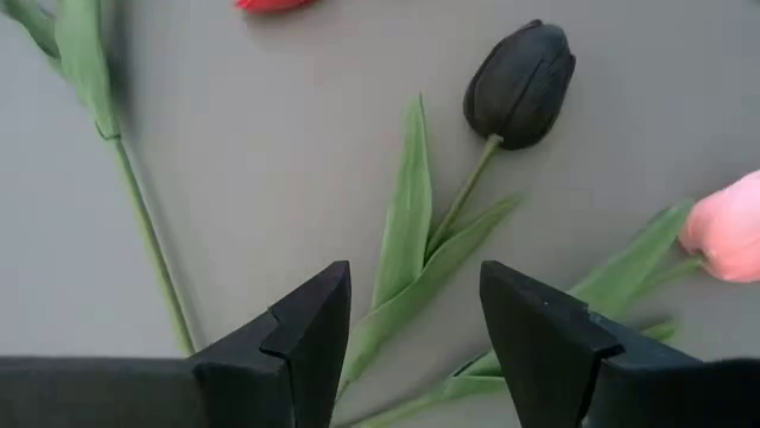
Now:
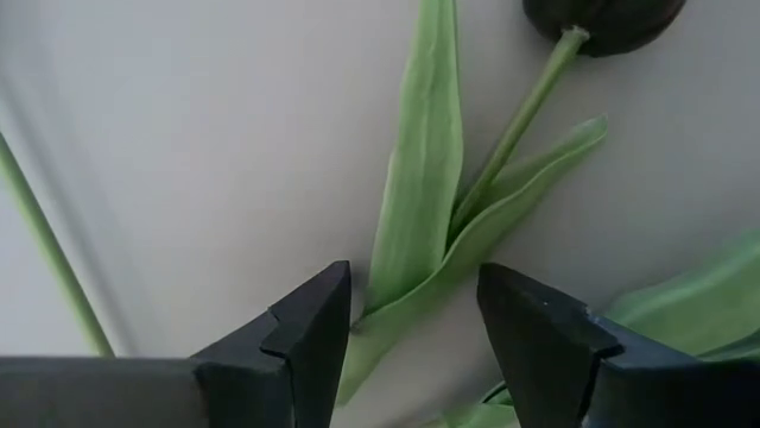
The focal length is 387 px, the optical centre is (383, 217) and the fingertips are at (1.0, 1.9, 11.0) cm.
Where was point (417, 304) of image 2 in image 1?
[406, 304]
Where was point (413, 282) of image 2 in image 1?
[402, 285]
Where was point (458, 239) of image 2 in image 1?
[431, 258]
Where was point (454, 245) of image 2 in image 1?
[428, 262]
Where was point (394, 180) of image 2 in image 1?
[391, 220]
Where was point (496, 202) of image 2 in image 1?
[455, 236]
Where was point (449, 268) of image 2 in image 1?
[426, 278]
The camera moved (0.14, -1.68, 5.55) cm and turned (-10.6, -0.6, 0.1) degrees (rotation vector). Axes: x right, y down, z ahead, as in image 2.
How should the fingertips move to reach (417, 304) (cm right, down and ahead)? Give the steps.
Same point in image 1: (406, 304)
Lens distortion: small
Without the rotation = (406, 304) rotated by (10.6, 0.6, -0.1) degrees = (410, 231)
Parallax in y = 231 - 304 = -73 px
Pixels from centre = 231 - 217 = 14 px
Depth = (focal length · move down - pixels from centre · move ahead) / parallax = (387 · (-1.68) - 14 · 5.55) / (-73) = (-650.16 - 77.7) / (-73) = -727.86 / (-73) = 10.0 cm
Right of the camera = (x - centre x) · depth / focal length = (417 - 383) · 10.0 / 387 = 0.9 cm
Down from the camera = (y - centre y) · depth / focal length = (304 - 217) · 10.0 / 387 = 2.2 cm
Offset = (right, down, depth) - fingertips = (0.9, 2.2, 10.0) - (1.0, 1.9, 11.0) = (-0.1, 0.3, -1.0) cm
Between the fingers? yes
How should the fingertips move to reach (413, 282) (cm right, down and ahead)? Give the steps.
Same point in image 1: (402, 285)
Lens distortion: small
Without the rotation = (402, 285) rotated by (10.6, 0.6, -0.1) degrees = (406, 213)
Parallax in y = 213 - 282 = -69 px
Pixels from centre = 213 - 217 = -4 px
Depth = (focal length · move down - pixels from centre · move ahead) / parallax = (387 · (-1.68) - (-4) · 5.55) / (-69) = (-650.16 - (-22.2)) / (-69) = -627.96 / (-69) = 9.1 cm
Right of the camera = (x - centre x) · depth / focal length = (413 - 383) · 9.1 / 387 = 0.7 cm
Down from the camera = (y - centre y) · depth / focal length = (282 - 217) · 9.1 / 387 = 1.5 cm
Offset = (right, down, depth) - fingertips = (0.7, 1.5, 9.1) - (1.0, 1.9, 11.0) = (-0.3, -0.4, -1.9) cm
Between the fingers? yes
